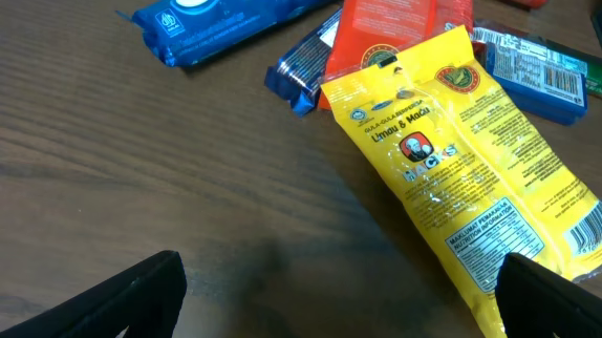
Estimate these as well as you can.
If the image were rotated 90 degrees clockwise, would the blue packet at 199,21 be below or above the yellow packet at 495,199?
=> Above
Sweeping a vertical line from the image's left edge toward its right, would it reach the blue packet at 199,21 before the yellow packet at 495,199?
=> Yes
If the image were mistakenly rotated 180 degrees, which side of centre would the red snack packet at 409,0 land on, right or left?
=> Left
